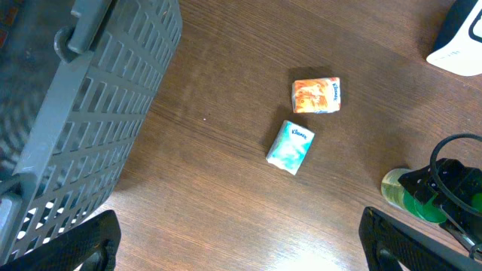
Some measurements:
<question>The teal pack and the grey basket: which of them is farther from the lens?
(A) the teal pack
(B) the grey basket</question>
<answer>(A) the teal pack</answer>
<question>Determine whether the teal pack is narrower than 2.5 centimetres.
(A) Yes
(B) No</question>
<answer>(B) No</answer>
